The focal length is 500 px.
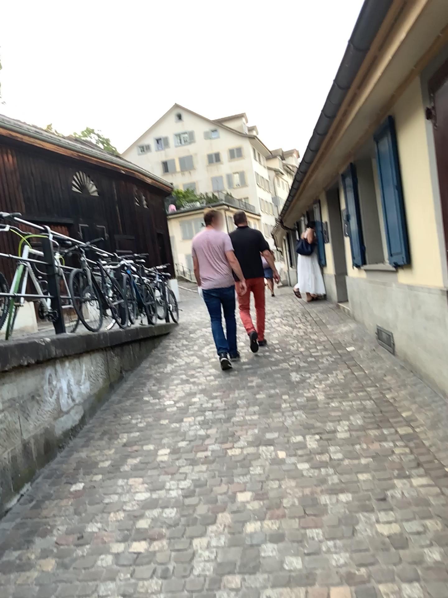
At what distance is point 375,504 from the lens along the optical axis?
102 inches

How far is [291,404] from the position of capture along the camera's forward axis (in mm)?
4305

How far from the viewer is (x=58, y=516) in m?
2.92

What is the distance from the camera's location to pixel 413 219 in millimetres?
3963

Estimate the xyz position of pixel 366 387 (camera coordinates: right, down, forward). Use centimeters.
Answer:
(125, 80, 441)

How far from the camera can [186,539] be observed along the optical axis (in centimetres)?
252

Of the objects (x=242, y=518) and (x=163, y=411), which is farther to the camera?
(x=163, y=411)

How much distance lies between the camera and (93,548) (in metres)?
2.55

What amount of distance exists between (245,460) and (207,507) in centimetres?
59

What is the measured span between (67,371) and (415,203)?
3.16 m

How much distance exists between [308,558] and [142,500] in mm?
1137

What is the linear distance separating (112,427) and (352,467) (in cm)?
216

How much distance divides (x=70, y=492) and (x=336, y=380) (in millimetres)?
2621

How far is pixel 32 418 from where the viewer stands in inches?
140

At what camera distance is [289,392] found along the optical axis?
4625 millimetres

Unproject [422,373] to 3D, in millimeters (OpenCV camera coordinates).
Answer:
(1673, 647, 4215)

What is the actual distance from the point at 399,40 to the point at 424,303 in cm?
189

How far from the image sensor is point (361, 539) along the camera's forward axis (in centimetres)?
234

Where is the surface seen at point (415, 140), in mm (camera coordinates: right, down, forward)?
(1400, -1154, 3658)
